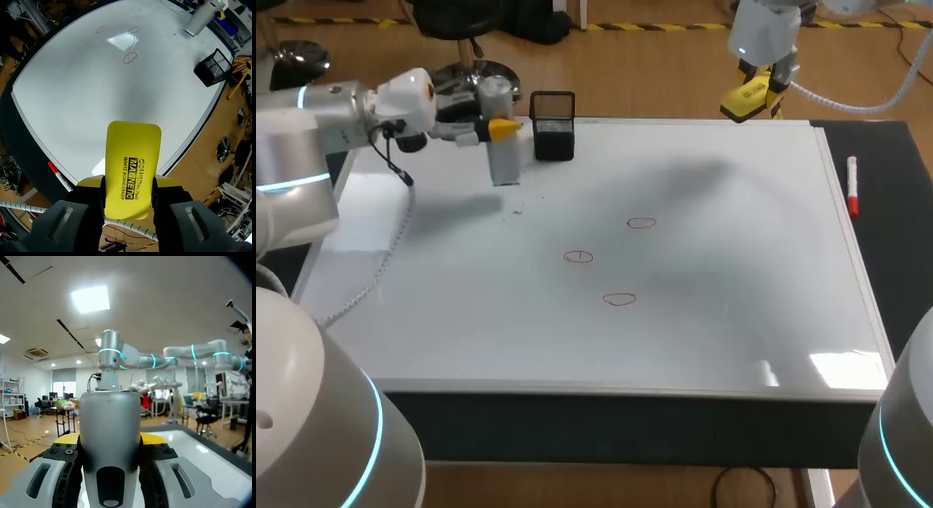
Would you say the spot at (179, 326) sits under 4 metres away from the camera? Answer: yes
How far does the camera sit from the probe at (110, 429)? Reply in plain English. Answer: Depth: 0.07 metres.
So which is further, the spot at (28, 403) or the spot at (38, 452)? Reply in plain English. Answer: The spot at (28, 403) is further.
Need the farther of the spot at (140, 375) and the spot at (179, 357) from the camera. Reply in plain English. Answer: The spot at (140, 375) is more distant.
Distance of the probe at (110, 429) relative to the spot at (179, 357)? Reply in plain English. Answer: I'd say 0.78 metres.
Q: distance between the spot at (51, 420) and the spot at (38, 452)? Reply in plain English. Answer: They're about 2.53 metres apart.
